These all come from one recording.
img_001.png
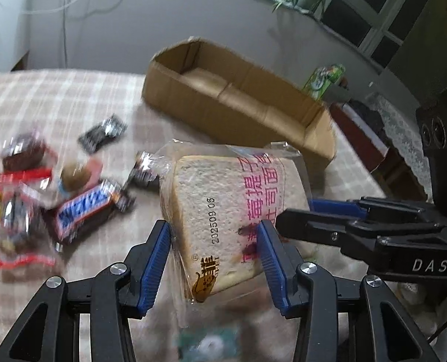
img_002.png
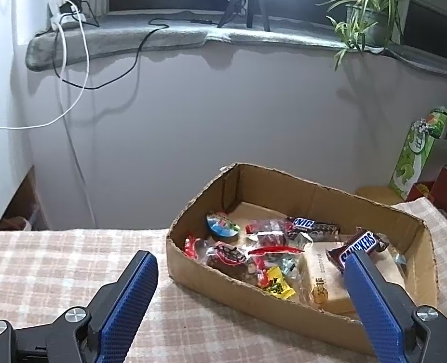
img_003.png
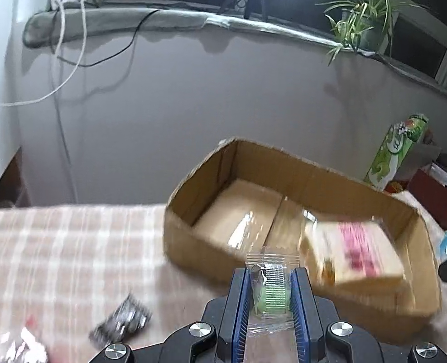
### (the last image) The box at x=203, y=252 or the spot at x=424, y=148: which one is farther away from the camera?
spot at x=424, y=148

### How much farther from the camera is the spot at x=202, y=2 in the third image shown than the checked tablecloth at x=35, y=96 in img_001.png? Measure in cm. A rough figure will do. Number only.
94

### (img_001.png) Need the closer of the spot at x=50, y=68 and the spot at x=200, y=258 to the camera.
spot at x=200, y=258

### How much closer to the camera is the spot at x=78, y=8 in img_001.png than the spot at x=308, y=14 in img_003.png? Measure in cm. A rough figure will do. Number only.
81

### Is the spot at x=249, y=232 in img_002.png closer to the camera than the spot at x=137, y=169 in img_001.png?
No.

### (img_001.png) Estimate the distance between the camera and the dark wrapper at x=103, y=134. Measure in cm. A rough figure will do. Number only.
21

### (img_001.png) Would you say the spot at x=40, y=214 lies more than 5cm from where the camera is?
Yes.

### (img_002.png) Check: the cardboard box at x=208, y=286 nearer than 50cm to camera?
Yes.

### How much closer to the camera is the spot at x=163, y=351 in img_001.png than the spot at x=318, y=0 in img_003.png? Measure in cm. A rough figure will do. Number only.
105

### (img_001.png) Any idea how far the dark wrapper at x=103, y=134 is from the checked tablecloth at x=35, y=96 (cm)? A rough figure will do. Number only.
14

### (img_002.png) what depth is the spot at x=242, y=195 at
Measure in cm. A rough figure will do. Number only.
40

